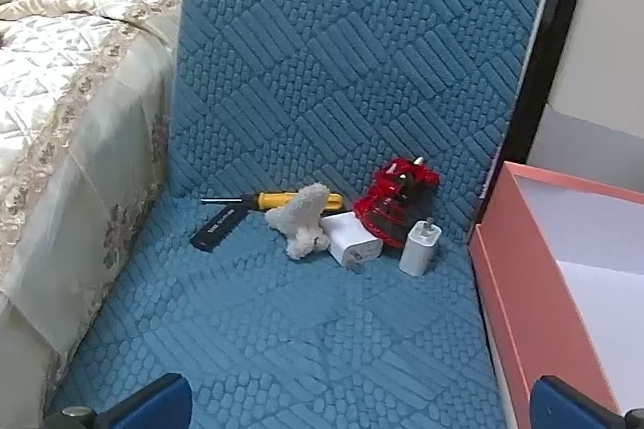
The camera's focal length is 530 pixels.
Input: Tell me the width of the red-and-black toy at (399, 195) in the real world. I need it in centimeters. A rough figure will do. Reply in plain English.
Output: From the image, the width of the red-and-black toy at (399, 195) is estimated at 10 cm.
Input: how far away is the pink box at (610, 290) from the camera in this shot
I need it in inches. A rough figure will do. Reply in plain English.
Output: From the viewpoint of this photo, the pink box at (610, 290) is 25 in away.
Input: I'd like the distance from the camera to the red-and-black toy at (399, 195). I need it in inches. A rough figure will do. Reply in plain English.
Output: Looking through the camera, the red-and-black toy at (399, 195) is about 23 in away.
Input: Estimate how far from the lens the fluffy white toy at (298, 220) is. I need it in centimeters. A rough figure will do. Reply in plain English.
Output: The fluffy white toy at (298, 220) appears at a camera distance of 54 cm.
